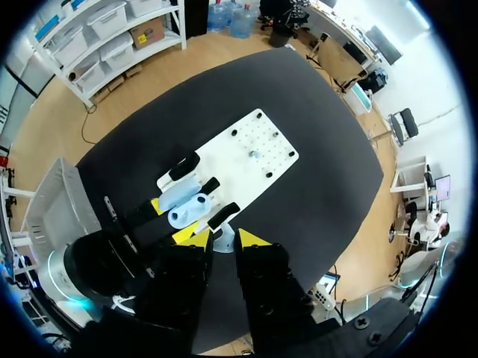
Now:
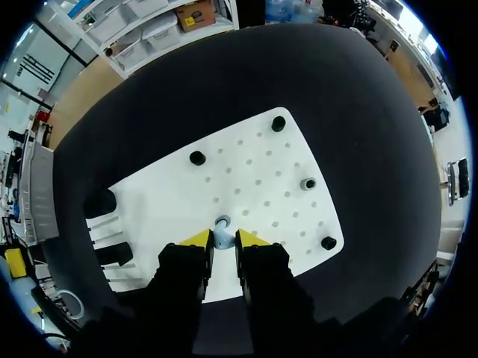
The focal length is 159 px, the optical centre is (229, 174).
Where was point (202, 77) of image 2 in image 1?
[218, 97]
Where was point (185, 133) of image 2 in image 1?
[222, 125]
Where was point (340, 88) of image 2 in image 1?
[281, 93]
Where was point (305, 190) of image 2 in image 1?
[276, 137]
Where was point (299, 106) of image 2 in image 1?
[265, 107]
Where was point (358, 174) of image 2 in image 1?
[295, 129]
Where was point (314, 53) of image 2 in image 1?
[266, 76]
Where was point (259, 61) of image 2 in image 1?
[242, 87]
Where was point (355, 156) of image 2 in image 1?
[292, 122]
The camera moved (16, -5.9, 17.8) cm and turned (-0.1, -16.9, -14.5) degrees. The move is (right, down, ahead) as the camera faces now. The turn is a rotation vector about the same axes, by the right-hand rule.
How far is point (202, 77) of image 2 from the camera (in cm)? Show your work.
Same point in image 1: (218, 97)
Lens distortion: too large to triangulate
Depth by eye: about 16.9 cm
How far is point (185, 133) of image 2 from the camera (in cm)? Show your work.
Same point in image 1: (222, 125)
Lens distortion: small
Corrected for the turn = (222, 125) rotated by (0.1, 16.9, 14.5) degrees = (283, 128)
Shift in x = 283 - 185 = 98 px
Pixels from centre = 283 - 229 = 54 px
Depth = (focal length * move right - pixels from centre * move ahead) / shift = (159 * 16 - 54 * 17.8) / 98 = (2544 - 961.2) / 98 = 1582.8 / 98 = 16.2 cm
